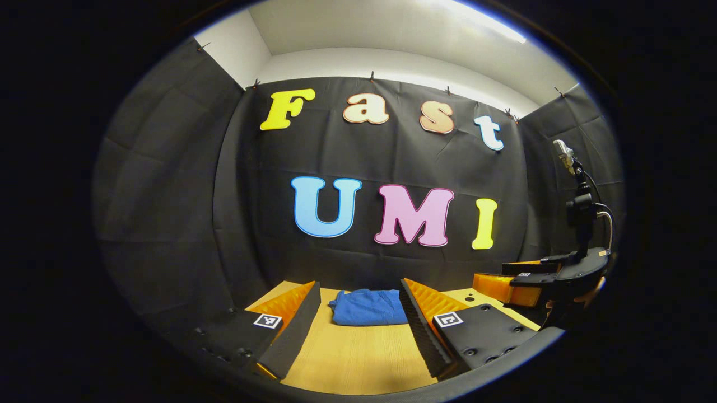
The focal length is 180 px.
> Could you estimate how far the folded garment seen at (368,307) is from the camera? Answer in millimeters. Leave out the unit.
631
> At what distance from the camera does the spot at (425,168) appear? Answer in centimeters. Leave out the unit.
81.3
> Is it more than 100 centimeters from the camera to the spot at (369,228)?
no
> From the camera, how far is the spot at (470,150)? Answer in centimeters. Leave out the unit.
79.2
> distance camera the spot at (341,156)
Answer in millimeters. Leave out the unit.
817
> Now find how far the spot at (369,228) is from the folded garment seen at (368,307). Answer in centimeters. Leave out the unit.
40.8
